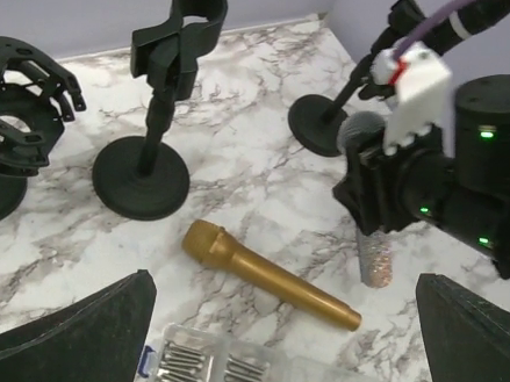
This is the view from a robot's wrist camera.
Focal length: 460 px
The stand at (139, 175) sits 424 mm from the gripper's fingertips.
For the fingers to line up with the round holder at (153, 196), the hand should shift 170 mm to the left.
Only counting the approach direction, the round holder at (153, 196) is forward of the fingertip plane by 282 mm.
